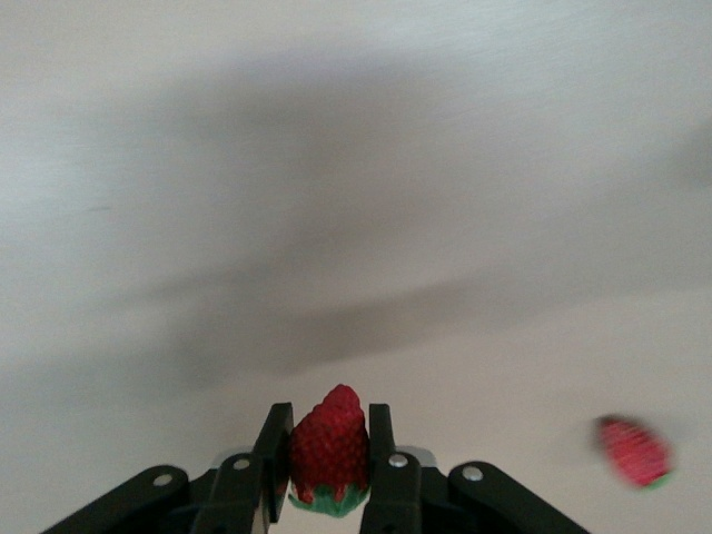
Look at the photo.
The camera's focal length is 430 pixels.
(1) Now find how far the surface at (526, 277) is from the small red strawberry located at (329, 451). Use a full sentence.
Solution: The segment joining the small red strawberry located at (329, 451) and the surface at (526, 277) has a length of 13.1 centimeters.
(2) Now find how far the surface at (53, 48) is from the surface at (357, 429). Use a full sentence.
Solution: The segment joining the surface at (357, 429) and the surface at (53, 48) has a length of 20.1 centimeters.
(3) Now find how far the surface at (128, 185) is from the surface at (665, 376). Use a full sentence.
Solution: The segment joining the surface at (665, 376) and the surface at (128, 185) has a length of 29.4 centimeters.
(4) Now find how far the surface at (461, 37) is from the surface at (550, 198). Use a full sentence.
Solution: The segment joining the surface at (550, 198) and the surface at (461, 37) has a length of 8.0 centimeters.
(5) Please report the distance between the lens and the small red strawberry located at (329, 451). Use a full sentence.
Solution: The range from the camera to the small red strawberry located at (329, 451) is 13.3 centimeters.
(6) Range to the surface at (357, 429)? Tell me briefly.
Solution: The depth of the surface at (357, 429) is 14.1 centimeters.
